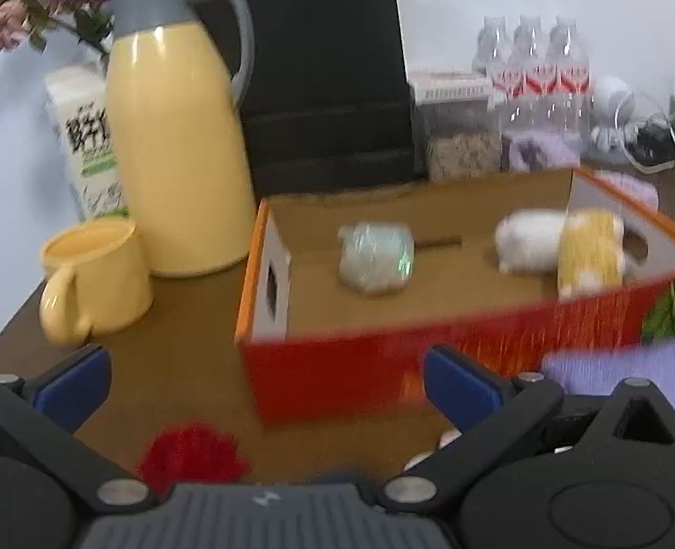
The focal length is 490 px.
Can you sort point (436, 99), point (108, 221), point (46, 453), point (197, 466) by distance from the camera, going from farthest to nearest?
point (436, 99), point (108, 221), point (197, 466), point (46, 453)

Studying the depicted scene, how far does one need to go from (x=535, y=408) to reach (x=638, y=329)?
0.261 metres

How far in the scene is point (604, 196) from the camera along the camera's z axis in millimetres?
424

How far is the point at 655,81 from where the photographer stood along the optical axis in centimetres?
71.1

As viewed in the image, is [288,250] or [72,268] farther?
[288,250]

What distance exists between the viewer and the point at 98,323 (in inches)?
16.06

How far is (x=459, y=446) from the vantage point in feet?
0.259

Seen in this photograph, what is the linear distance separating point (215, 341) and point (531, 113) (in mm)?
568

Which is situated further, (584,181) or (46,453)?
(584,181)

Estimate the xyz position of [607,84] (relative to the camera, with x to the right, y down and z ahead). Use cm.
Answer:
(44.6, -28.8, 66.3)

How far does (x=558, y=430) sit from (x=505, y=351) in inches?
7.87

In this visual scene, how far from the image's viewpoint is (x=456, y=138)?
0.605 m

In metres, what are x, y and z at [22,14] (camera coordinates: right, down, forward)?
(-0.347, -0.289, 0.409)

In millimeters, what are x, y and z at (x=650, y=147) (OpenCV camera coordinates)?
(541, -196, 693)

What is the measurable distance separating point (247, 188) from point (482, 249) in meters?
0.257

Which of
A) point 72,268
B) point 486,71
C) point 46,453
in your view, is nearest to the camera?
point 46,453

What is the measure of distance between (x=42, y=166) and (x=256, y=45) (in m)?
0.427

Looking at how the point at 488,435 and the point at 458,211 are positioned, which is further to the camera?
the point at 458,211

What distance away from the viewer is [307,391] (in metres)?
0.286

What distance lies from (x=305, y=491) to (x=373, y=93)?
1.893ft

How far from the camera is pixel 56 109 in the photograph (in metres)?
0.482

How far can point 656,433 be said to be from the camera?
8.1 cm

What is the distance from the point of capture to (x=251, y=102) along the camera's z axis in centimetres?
58.6
